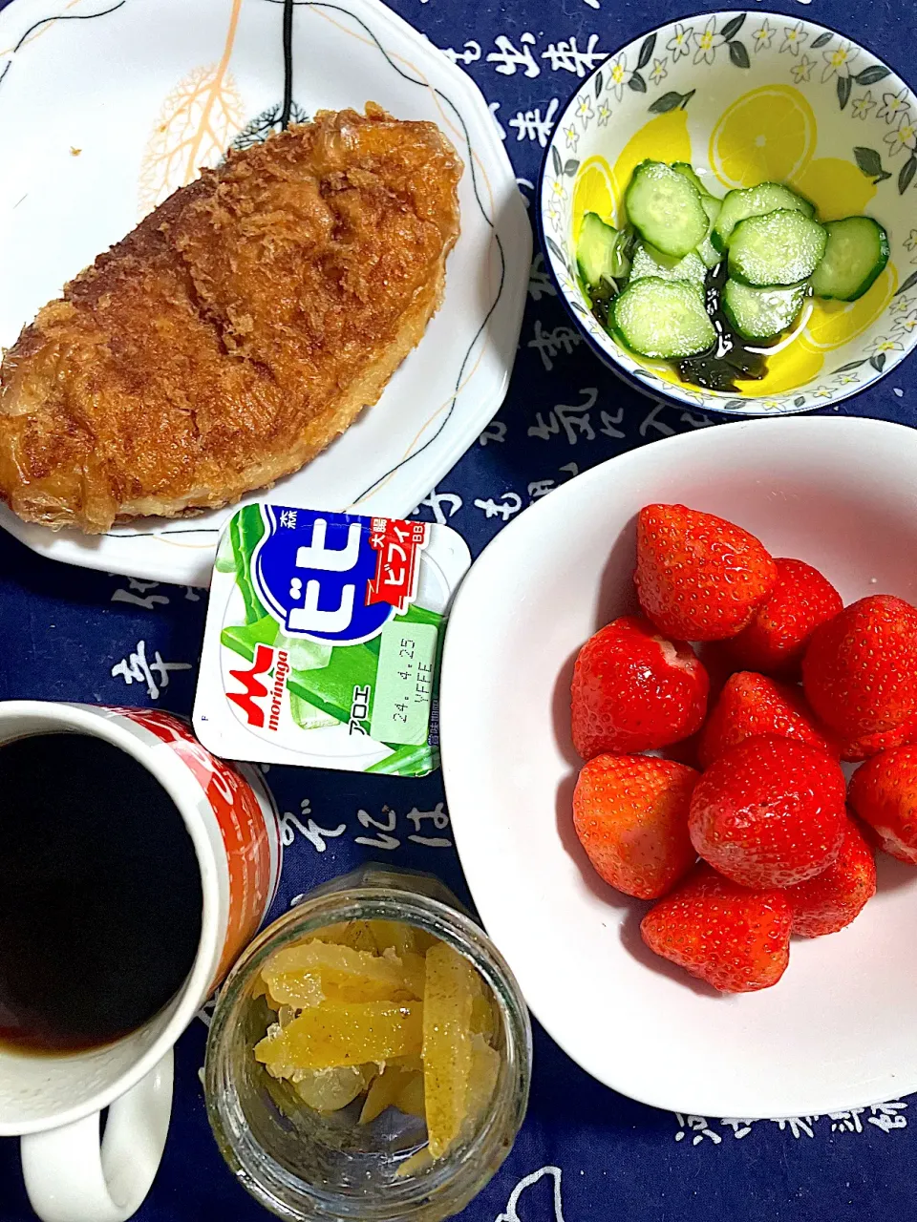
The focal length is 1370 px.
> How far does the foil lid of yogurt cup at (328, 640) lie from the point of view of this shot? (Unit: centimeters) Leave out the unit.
35.9
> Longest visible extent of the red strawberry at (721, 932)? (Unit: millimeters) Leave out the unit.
35
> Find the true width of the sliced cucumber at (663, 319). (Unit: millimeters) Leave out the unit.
22
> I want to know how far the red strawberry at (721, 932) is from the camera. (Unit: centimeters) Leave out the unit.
32.7
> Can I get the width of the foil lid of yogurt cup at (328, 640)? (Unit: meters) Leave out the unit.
0.064
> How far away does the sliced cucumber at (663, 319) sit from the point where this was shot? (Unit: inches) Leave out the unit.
14.8
